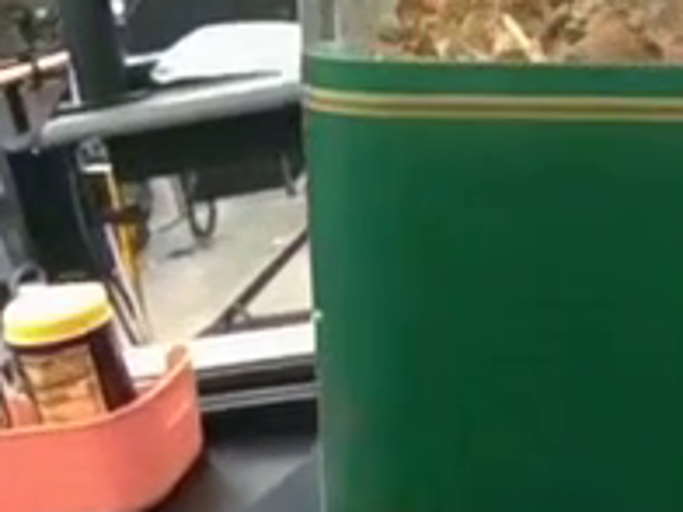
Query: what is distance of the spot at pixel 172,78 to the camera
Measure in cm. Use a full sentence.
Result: Measured from the camera, the spot at pixel 172,78 is 110.1cm away.
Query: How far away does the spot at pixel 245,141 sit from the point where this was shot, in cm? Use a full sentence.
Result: In this image, the depth of the spot at pixel 245,141 is roughly 101.9cm.
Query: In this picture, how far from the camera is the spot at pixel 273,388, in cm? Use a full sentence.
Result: In this image, the depth of the spot at pixel 273,388 is roughly 66.9cm.
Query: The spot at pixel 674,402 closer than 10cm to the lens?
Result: yep
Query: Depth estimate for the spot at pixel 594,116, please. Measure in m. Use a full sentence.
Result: The camera is separated from the spot at pixel 594,116 by 0.060m.
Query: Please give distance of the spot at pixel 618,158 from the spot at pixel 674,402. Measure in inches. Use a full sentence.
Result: From the spot at pixel 618,158 to the spot at pixel 674,402 it is 0.6in.
